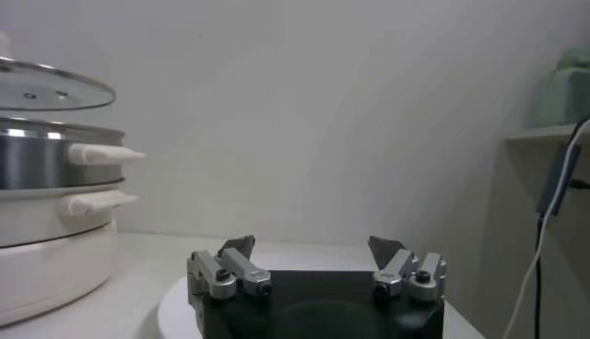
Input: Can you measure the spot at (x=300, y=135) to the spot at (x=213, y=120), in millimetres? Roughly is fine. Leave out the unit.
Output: 205
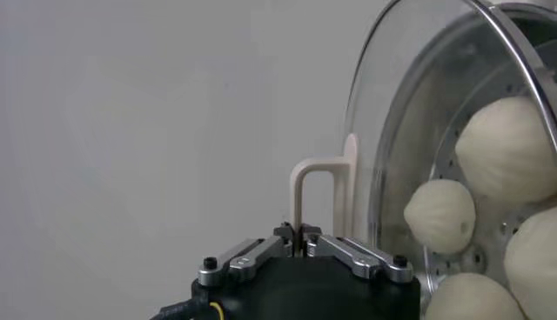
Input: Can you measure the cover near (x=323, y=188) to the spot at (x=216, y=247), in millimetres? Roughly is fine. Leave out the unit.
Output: 229
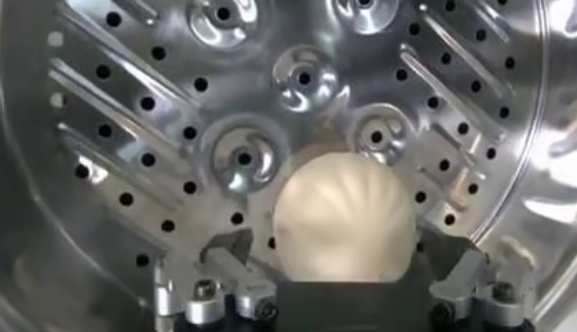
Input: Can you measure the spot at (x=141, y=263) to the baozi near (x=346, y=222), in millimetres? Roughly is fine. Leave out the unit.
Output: 107
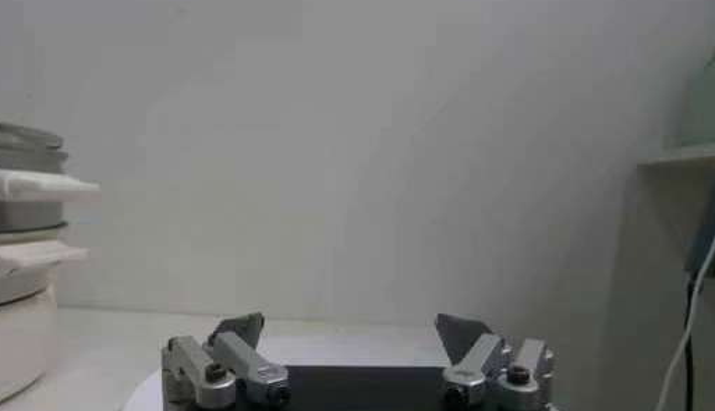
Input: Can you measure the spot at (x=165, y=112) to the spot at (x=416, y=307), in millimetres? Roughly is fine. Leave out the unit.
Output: 494
